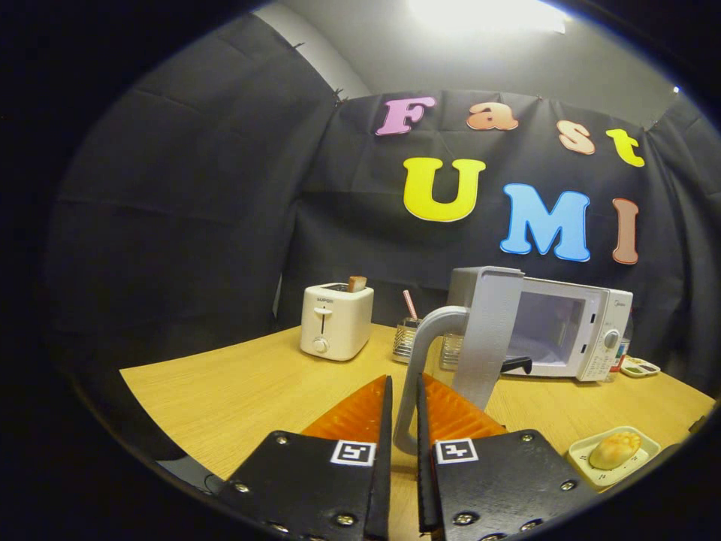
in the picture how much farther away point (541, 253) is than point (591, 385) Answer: From the viewpoint, point (541, 253) is farther than point (591, 385) by approximately 35.0cm.
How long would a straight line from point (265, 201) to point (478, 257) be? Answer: The estimated distance from point (478, 257) to point (265, 201) is 76.3cm.
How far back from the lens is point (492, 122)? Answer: From the lens, point (492, 122) is about 73.5cm away.
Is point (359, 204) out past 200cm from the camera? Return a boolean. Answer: false
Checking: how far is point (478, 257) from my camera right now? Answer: From where the picture was taken, point (478, 257) is about 71.5cm away.
